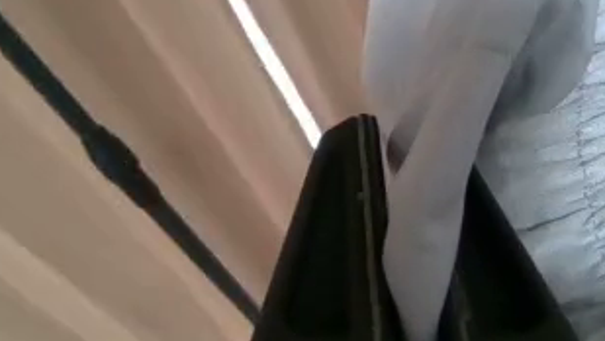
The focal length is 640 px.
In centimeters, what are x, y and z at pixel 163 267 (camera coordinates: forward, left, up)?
(103.7, 21.6, -15.3)

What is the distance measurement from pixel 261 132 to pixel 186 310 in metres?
0.42

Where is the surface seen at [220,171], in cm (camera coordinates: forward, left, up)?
(94.8, 11.6, -0.1)

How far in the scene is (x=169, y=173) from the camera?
88.9 centimetres

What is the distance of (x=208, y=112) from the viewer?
0.87 metres

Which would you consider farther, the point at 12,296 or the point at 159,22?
the point at 12,296

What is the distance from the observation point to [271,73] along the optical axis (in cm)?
80.9

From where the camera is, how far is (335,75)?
863mm

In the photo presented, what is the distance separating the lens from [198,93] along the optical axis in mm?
836

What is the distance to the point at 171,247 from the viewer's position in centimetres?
98.5

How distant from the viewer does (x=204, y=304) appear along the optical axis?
113.5 cm

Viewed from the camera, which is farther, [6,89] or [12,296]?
[12,296]

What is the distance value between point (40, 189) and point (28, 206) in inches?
1.08

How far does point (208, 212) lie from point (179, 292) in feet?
0.66

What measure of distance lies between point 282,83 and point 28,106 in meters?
0.30

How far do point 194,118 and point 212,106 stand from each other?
0.133 feet

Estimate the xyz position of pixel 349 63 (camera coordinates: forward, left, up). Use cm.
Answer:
(87.3, -6.7, 14.6)

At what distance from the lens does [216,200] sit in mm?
969

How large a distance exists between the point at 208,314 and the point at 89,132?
66.2cm

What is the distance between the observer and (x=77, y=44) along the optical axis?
726 mm
